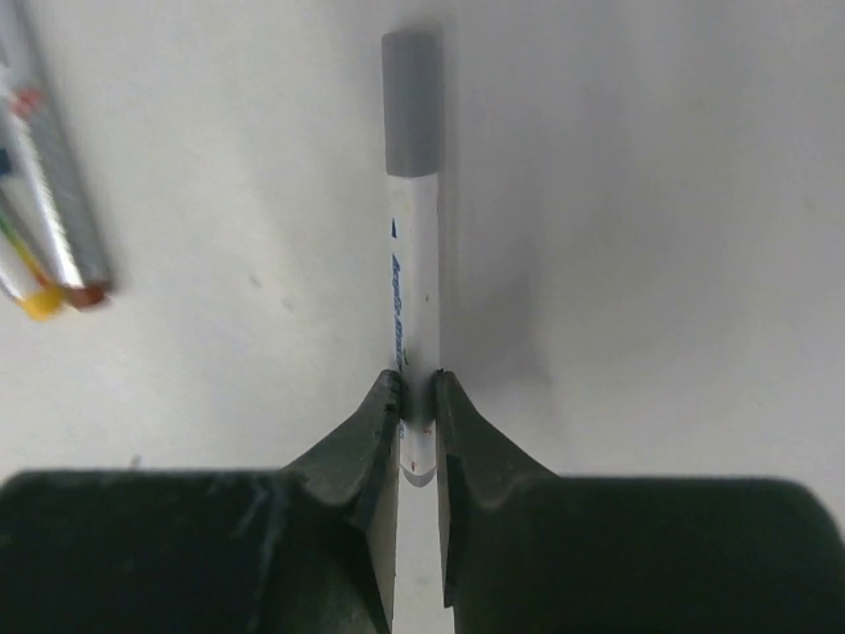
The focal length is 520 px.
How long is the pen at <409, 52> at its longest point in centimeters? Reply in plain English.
The real-world length of the pen at <409, 52> comes to approximately 12.6 cm.
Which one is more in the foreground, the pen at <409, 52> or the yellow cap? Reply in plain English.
Between the pen at <409, 52> and the yellow cap, the one more in the foreground is the pen.
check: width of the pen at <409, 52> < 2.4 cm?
Yes.
